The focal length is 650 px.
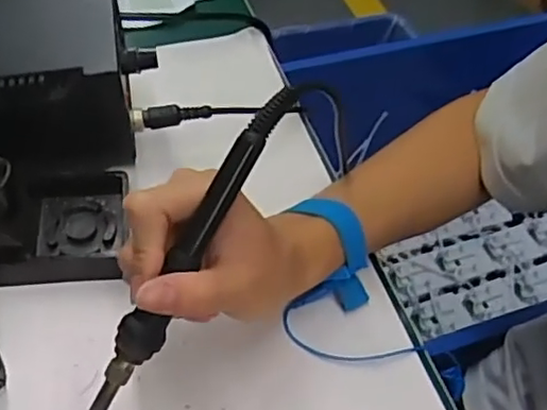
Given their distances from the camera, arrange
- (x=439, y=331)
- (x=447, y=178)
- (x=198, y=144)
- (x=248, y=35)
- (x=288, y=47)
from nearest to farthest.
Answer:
(x=447, y=178) < (x=198, y=144) < (x=248, y=35) < (x=439, y=331) < (x=288, y=47)

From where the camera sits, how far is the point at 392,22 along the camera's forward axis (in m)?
1.277

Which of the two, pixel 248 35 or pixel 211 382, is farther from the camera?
pixel 248 35

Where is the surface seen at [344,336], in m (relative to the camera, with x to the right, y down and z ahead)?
(0.043, 0.079, 0.395)

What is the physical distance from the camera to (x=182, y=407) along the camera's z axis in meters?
0.358

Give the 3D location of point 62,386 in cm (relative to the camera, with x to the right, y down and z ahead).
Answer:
(-12.0, 10.3, 36.0)

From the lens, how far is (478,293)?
892 mm

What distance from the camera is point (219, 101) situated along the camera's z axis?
473 millimetres

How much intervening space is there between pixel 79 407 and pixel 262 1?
55.49 inches

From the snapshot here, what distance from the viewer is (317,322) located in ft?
1.308

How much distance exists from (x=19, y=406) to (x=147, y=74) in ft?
0.791

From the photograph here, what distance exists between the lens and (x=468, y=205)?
0.465 m

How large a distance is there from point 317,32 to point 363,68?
41.1 cm

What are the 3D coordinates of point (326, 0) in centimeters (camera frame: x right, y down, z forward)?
(13.6, -53.0, 172.1)

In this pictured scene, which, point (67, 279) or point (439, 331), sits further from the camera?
point (439, 331)

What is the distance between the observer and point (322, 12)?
1724mm

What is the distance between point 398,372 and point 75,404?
0.188m

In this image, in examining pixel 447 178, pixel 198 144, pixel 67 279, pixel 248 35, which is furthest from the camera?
pixel 248 35

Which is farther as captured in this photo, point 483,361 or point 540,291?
point 540,291

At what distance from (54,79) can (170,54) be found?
14.5cm

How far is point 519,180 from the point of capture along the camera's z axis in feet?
1.380

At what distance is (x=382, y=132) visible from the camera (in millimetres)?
922

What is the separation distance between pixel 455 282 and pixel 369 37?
0.565 m
